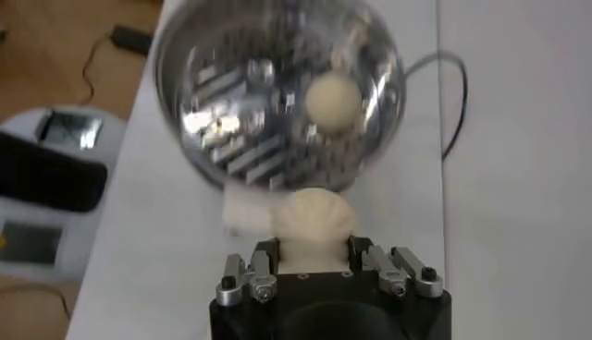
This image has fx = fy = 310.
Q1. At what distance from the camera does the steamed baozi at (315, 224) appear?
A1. 0.231 metres

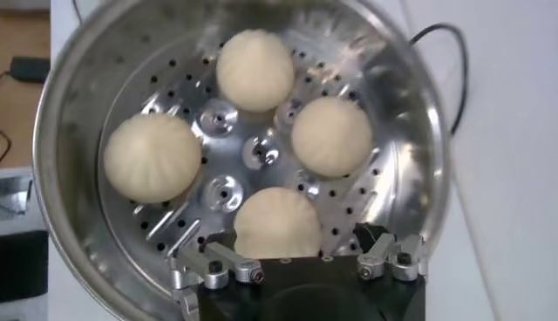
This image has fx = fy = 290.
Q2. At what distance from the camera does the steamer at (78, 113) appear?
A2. 0.214 metres

